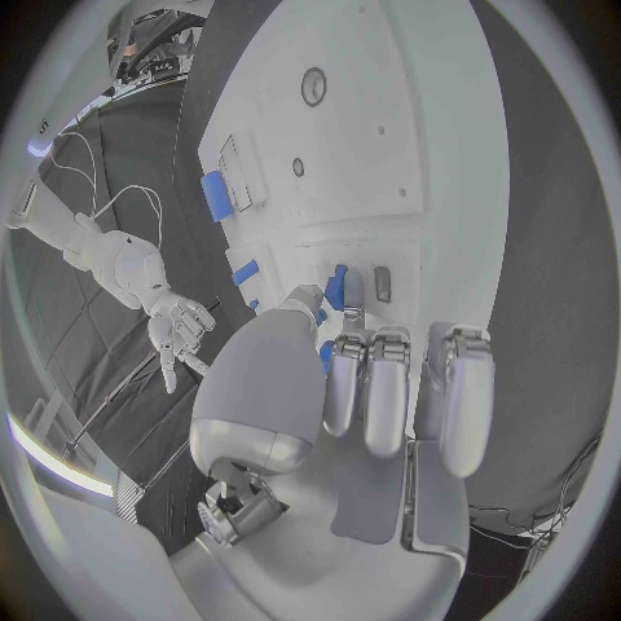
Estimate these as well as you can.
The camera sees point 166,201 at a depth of 28.2 in.
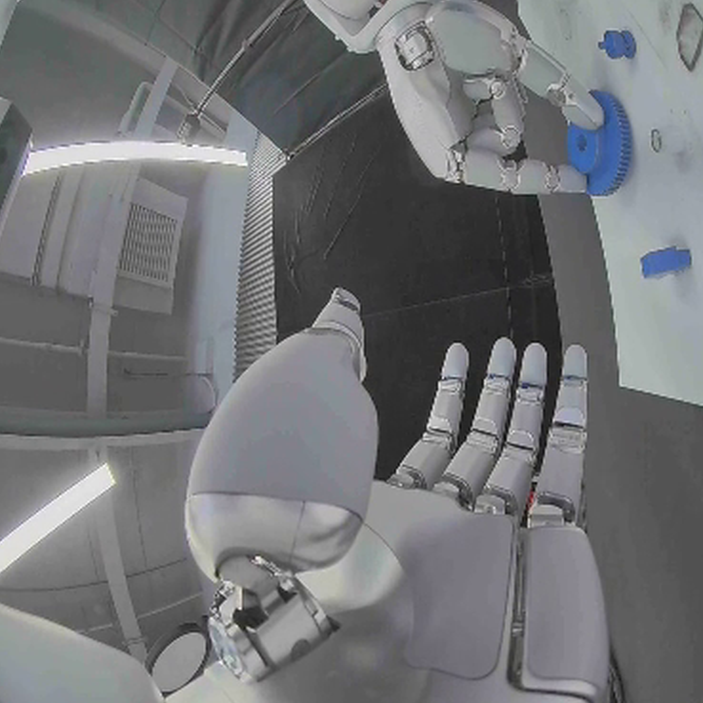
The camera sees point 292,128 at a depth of 45.9 in.
